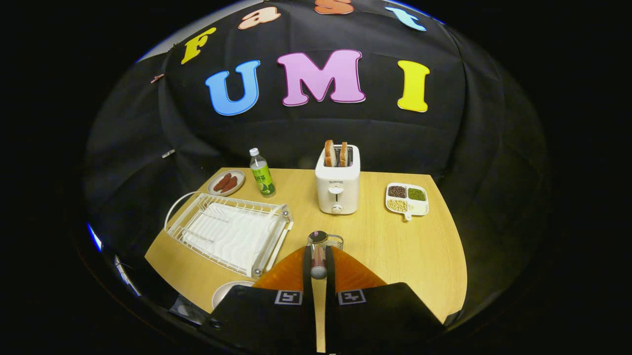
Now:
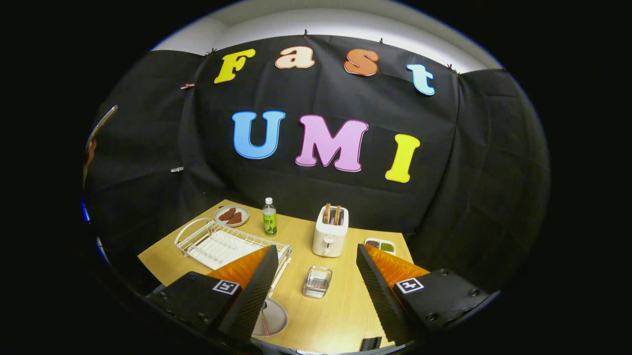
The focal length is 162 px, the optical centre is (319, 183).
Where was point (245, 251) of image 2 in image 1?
[240, 222]
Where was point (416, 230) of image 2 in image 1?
[445, 173]
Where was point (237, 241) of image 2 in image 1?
[230, 212]
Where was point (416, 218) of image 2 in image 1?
[443, 157]
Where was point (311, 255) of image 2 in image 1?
[318, 215]
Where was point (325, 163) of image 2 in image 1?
[319, 98]
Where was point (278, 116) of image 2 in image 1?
[252, 65]
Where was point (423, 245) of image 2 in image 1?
[457, 191]
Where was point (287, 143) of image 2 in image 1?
[269, 87]
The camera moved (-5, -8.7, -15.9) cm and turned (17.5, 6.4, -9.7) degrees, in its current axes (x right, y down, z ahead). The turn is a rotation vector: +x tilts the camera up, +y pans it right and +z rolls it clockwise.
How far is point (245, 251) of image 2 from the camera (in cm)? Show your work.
Same point in image 1: (240, 222)
Lens distortion: too large to triangulate
Depth ≈ 55.0 cm
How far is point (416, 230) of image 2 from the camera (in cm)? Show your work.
Same point in image 1: (445, 173)
Lens distortion: too large to triangulate
Depth ≈ 93.2 cm
